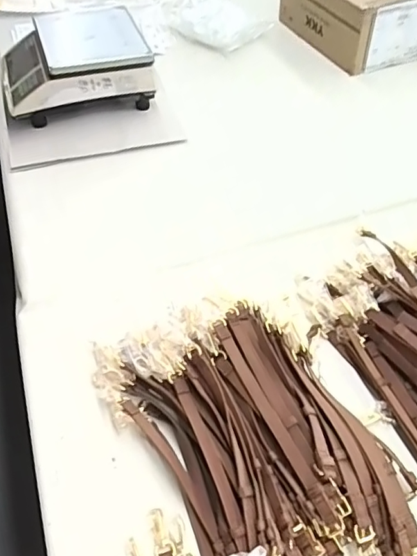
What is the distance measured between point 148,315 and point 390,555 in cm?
44.6

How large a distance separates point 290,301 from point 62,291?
0.372 meters

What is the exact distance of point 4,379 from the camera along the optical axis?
1.759 m

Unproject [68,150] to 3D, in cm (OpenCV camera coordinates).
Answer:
(-28.0, -25.5, 101.6)

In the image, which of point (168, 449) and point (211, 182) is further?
point (211, 182)

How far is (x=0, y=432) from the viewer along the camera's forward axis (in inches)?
70.52

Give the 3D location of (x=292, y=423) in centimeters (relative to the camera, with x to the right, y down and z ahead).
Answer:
(10.1, 17.6, 60.8)

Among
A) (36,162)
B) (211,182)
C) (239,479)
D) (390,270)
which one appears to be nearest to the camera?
(239,479)

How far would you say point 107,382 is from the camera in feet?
2.248

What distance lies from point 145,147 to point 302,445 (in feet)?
2.301

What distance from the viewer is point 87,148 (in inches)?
40.22

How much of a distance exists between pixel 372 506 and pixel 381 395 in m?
0.161

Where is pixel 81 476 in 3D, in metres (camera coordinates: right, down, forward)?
(-0.158, 0.248, 0.623)

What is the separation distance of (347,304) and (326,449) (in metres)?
0.247

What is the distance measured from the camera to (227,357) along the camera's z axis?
68.4cm

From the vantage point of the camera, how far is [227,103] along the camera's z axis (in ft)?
3.821

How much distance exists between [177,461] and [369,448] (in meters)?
0.235

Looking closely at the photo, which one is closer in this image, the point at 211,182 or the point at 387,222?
the point at 387,222

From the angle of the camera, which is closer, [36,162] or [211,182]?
[36,162]

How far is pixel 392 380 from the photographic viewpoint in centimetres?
70.0

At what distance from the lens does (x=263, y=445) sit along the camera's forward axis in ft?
1.979

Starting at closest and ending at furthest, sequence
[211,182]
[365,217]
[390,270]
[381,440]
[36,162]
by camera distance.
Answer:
[381,440]
[390,270]
[365,217]
[36,162]
[211,182]

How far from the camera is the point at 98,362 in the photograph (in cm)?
71.1
